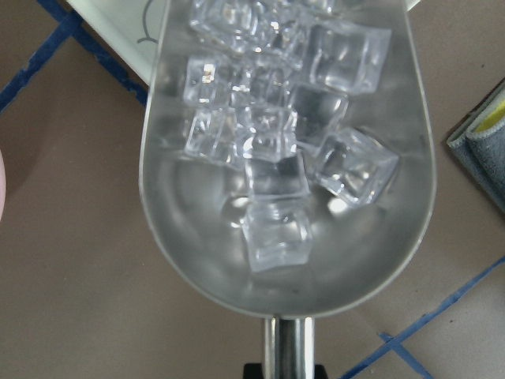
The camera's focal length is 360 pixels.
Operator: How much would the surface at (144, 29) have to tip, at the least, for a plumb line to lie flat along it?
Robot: ~89 deg
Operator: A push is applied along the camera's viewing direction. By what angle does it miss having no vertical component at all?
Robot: ~71 deg
